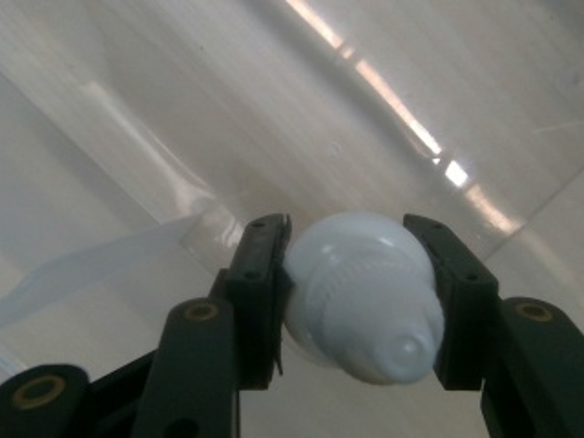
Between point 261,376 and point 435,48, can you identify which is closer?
point 261,376

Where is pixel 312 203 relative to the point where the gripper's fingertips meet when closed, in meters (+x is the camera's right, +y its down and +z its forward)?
(-0.004, -0.015, 0.047)

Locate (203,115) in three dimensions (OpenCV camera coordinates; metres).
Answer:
(-0.034, -0.040, 0.156)

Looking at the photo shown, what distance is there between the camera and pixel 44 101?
0.159 meters

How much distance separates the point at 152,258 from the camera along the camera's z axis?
166mm

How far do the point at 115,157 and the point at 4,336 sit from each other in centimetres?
9.6

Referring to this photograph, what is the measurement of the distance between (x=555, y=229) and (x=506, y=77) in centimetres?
6.3

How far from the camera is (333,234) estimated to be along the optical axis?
8.7 cm

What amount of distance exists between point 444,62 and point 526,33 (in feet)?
0.104

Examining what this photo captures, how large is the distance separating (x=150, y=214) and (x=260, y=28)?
0.278ft

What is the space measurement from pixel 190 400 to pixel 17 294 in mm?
160

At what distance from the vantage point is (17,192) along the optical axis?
166mm

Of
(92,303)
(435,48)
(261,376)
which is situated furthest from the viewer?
(92,303)

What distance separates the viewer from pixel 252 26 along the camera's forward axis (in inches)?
5.89

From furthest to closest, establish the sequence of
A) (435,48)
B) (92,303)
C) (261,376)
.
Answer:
(92,303) → (435,48) → (261,376)

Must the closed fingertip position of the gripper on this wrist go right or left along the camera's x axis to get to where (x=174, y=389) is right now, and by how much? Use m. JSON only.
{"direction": "left", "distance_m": 0.029}

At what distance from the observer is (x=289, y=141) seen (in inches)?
6.12

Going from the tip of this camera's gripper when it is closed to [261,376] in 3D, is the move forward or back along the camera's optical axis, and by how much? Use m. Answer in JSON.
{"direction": "back", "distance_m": 0.033}

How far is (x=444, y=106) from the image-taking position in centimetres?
15.0

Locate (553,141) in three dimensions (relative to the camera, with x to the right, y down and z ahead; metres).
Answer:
(0.102, -0.030, 0.149)

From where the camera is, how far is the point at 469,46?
14.6 cm

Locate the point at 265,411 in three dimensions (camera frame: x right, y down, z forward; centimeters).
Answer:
(-1.2, 8.5, 17.4)

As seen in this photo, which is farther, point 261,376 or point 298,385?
point 298,385

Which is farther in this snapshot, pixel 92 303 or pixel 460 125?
pixel 92 303

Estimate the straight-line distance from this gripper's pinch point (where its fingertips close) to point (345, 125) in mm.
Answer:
62

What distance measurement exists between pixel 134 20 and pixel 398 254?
0.447 ft

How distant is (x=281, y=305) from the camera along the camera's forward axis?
87 millimetres
